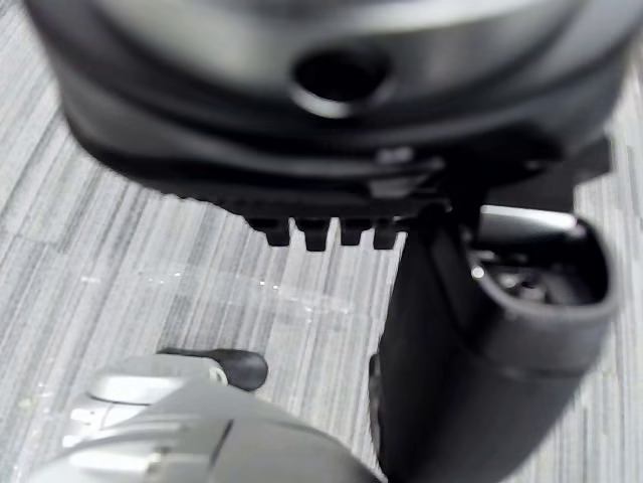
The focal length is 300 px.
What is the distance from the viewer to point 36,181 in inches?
20.75

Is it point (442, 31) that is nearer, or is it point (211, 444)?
point (442, 31)

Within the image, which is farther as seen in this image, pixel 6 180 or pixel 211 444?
pixel 6 180

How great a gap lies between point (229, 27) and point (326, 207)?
0.037m

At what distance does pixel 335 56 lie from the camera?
42 mm

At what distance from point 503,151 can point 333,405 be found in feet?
1.970

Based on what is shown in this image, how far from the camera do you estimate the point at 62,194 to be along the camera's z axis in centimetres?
53.3

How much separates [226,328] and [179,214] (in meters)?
0.234

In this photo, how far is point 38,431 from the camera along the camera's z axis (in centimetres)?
46.4

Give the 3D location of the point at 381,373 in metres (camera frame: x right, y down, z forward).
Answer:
(0.012, 0.029, 0.076)

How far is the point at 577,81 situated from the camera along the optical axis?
1.71 inches

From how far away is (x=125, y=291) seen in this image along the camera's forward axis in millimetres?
530

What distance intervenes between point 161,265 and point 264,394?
30.4 centimetres

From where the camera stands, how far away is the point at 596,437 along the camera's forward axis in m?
0.690

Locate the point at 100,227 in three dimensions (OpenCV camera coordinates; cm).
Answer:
(-42.0, -6.0, 53.9)

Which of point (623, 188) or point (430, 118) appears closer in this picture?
point (430, 118)

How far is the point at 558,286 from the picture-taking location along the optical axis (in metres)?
0.049

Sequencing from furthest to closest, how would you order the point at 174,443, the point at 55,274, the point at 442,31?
the point at 55,274 > the point at 174,443 > the point at 442,31

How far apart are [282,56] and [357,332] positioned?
0.590 metres

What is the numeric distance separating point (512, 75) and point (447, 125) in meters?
0.010

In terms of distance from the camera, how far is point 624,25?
0.046 meters

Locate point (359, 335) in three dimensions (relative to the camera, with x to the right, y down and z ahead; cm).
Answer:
(5.0, 15.1, 60.3)

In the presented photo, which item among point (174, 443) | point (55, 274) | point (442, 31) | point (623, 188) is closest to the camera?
point (442, 31)
